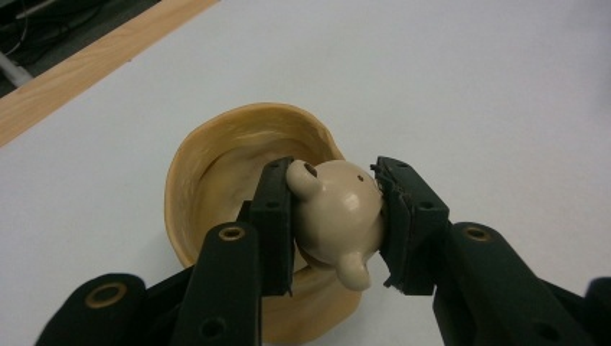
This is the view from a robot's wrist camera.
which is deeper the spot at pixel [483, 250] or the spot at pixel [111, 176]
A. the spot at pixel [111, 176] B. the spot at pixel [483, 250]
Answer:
A.
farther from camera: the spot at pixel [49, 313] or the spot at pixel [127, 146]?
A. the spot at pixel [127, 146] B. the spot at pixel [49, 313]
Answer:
A.
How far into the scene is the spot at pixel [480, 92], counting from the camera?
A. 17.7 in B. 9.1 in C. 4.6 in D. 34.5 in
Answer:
B.
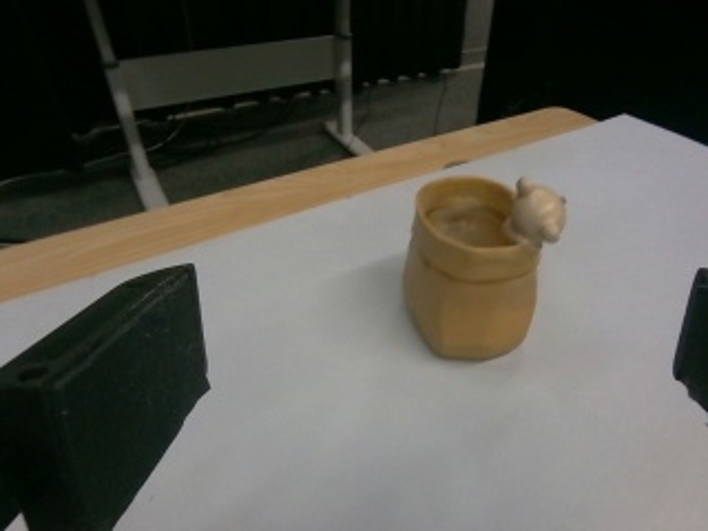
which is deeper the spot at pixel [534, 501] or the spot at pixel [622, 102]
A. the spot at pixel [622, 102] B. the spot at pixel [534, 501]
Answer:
A.
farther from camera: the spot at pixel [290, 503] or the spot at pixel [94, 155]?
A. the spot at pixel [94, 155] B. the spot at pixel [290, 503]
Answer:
A.
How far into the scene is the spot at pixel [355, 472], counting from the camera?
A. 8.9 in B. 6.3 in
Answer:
A.
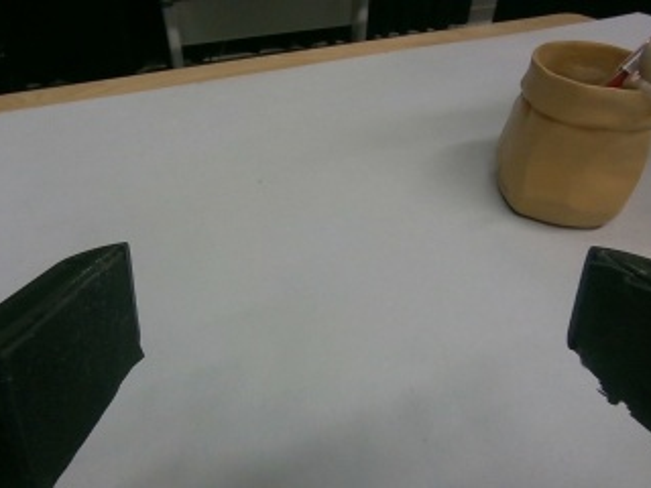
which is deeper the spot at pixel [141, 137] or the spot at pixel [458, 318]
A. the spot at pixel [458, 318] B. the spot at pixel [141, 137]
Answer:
B.
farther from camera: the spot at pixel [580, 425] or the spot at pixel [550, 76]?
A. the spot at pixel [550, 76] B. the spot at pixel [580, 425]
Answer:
A.
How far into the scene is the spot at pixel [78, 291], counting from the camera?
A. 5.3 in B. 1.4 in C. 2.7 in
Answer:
C.
